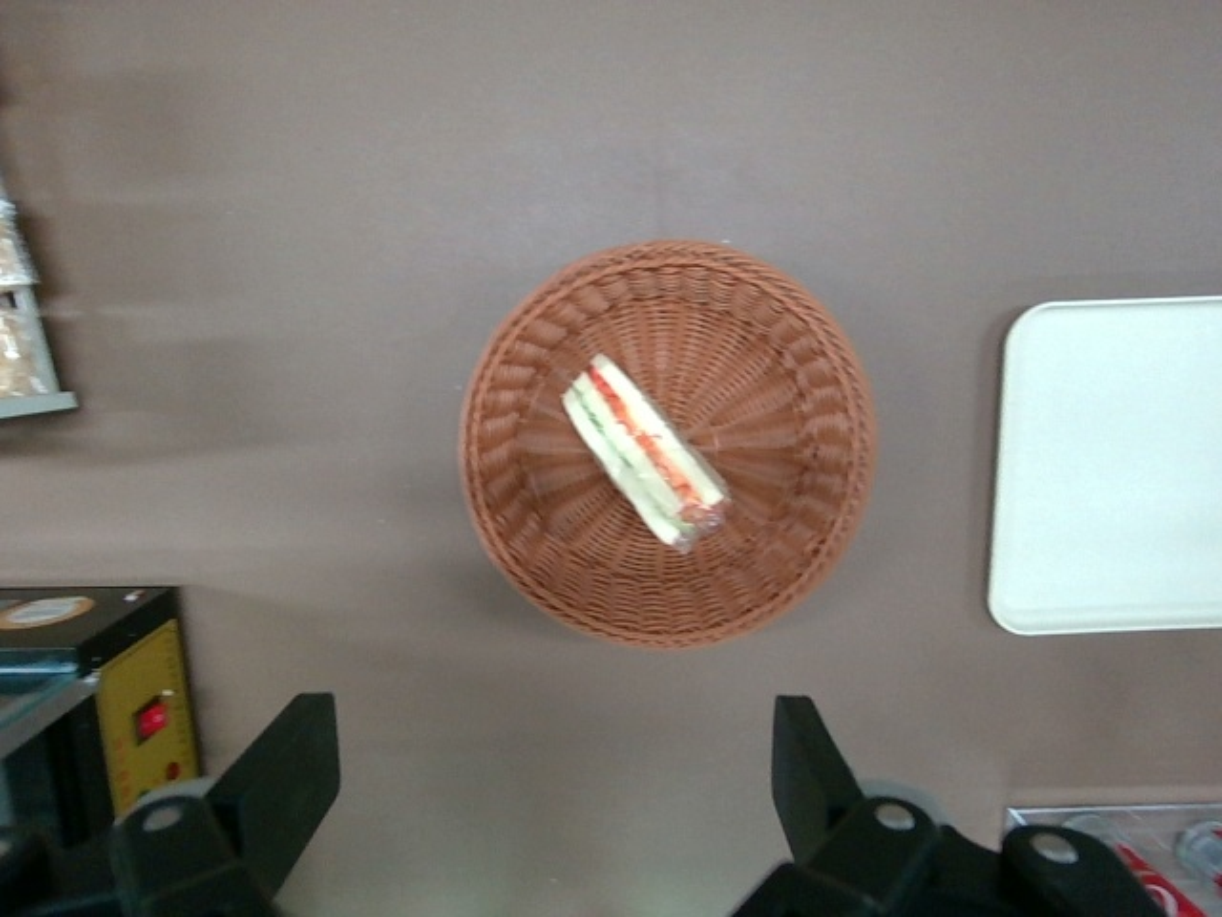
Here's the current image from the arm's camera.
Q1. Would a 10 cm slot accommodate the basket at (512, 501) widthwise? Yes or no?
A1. No

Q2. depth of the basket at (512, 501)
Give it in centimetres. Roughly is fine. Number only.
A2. 56

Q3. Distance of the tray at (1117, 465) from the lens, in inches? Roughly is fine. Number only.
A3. 23

